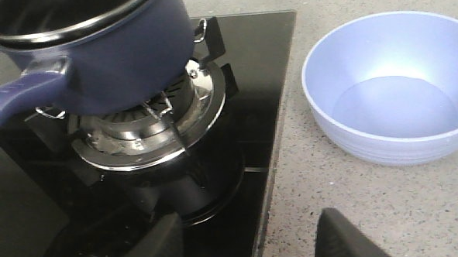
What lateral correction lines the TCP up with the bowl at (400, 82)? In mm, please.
right 147 millimeters
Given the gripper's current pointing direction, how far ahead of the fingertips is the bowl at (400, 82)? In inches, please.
approx. 10.3 inches
